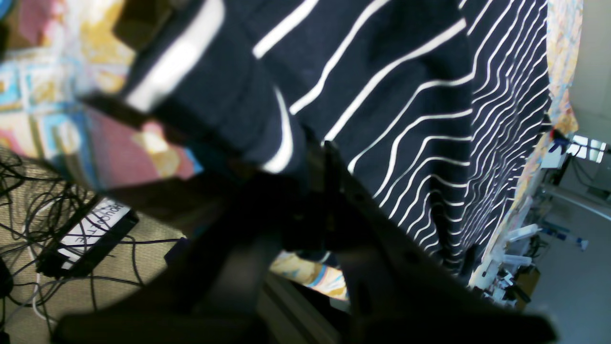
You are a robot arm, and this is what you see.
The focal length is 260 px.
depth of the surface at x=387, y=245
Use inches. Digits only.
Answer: 2.7
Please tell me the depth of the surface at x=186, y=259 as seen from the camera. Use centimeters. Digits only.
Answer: 6.3
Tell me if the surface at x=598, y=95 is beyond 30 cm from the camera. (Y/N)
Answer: Y
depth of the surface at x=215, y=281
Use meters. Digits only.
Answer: 0.058
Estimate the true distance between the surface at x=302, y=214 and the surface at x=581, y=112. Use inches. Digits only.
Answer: 38.1
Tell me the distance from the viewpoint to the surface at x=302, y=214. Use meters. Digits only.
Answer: 0.097
